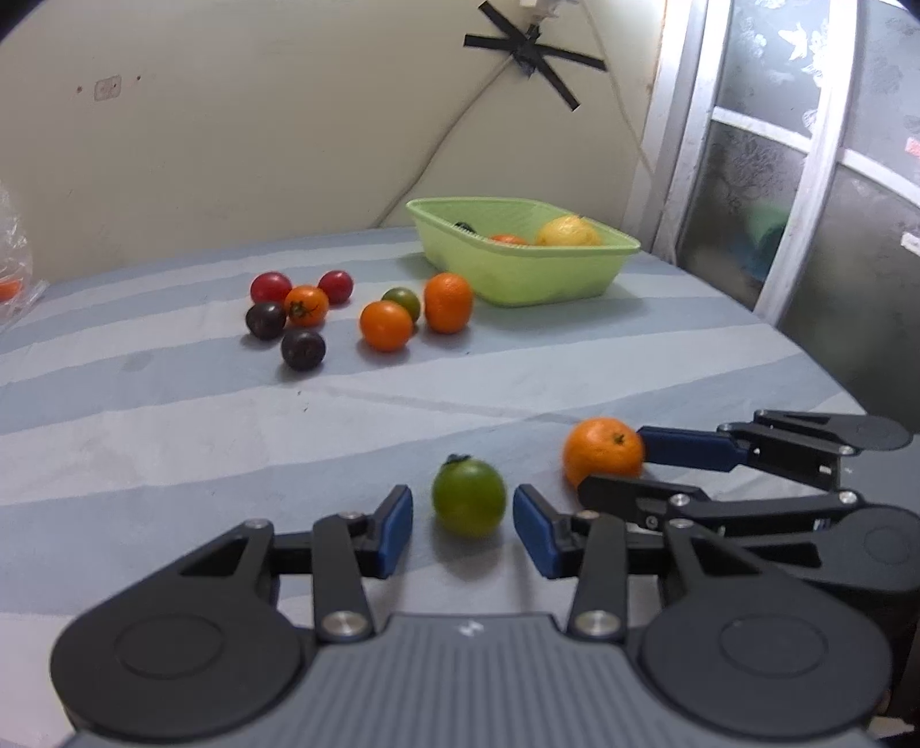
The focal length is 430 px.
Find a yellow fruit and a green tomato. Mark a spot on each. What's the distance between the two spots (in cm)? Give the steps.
Yellow fruit: at (568, 232), depth ≈ 33.6 cm
Green tomato: at (469, 498), depth ≈ 14.3 cm
Offset in the image plane ≈ 19.1 cm
Depth offset = 33.6 − 14.3 = 19.3 cm
Distance = √(offset in the image plane² + depth offset²) = √(19.1² + 19.3²) = 27.2 cm
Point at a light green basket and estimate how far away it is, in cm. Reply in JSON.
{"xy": [524, 254], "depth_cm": 27.4}
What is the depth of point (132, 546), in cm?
12.3
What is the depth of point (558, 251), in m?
0.281
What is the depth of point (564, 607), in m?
0.143
